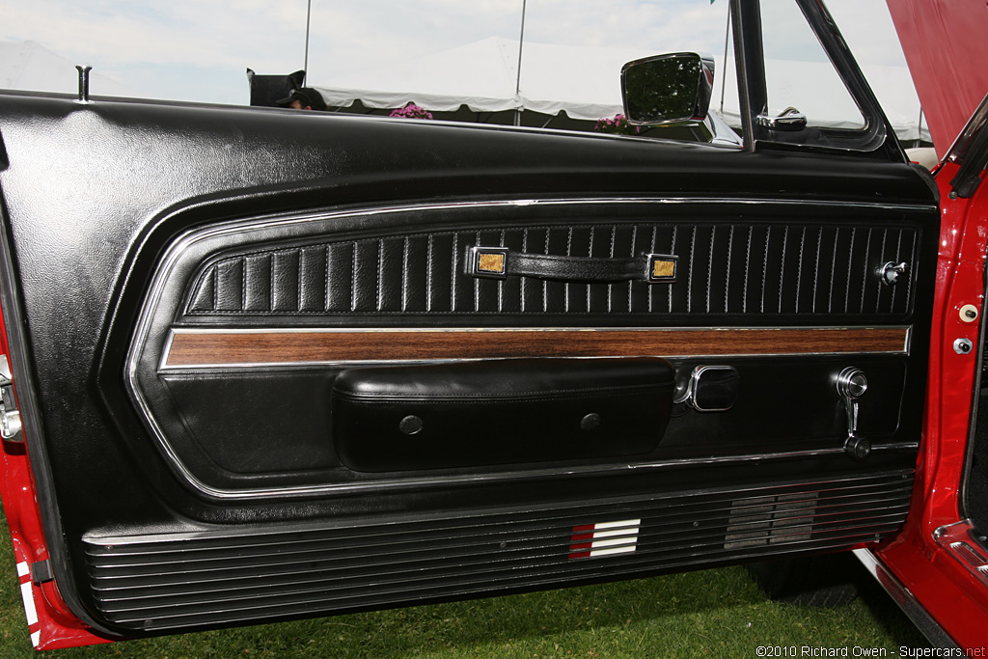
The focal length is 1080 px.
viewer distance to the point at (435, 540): 1.26 meters
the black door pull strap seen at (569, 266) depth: 1.25 meters
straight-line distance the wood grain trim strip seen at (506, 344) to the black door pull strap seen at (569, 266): 0.12 meters
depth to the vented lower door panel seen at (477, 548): 1.28 meters
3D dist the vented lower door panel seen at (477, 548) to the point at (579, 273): 0.35 meters
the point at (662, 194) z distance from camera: 1.30 meters
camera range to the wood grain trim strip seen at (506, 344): 1.26 meters
